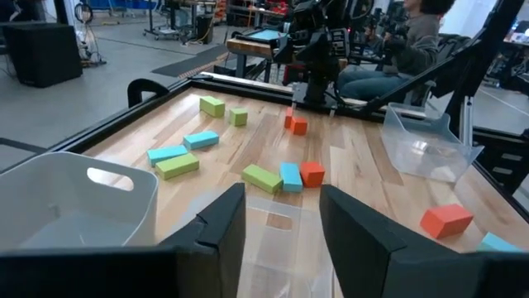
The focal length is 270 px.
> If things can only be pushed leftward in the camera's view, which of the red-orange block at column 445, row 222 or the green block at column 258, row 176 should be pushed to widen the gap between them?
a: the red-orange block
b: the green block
b: the green block
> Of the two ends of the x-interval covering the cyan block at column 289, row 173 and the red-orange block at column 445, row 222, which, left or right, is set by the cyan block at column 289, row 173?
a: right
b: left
b: left
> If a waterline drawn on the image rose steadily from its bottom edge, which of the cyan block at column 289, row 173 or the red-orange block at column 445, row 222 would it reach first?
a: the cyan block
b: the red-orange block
b: the red-orange block
